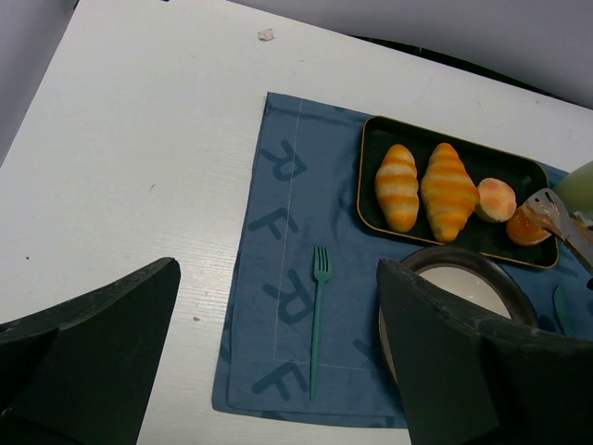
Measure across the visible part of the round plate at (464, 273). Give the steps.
Real size ≈ 16.6 cm
Opposite edges: (417, 251), (530, 303)
Apparent size = √((530 − 417)² + (303 − 251)²) = 124 px
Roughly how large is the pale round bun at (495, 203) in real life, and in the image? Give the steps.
Real size ≈ 6.3 cm
Opposite edges: (495, 179), (495, 222)
Apparent size = 222 − 179 = 43 px
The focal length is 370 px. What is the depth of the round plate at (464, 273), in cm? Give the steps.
Distance from the camera = focal length × real size ÷ apparent size = 370 × 16.6 ÷ 124 = 49.5 cm
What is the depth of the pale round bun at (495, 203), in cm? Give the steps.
Distance from the camera = focal length × real size ÷ apparent size = 370 × 6.3 ÷ 43 = 54.2 cm
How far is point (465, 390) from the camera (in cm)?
7.5
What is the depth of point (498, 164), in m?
0.578
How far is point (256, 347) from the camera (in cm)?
40.4
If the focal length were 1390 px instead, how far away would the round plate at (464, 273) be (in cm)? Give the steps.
Distance from the camera = focal length × real size ÷ apparent size = 1390 × 16.6 ÷ 124 = 186.1 cm
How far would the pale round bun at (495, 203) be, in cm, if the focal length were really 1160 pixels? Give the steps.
Distance from the camera = focal length × real size ÷ apparent size = 1160 × 6.3 ÷ 43 = 170.0 cm
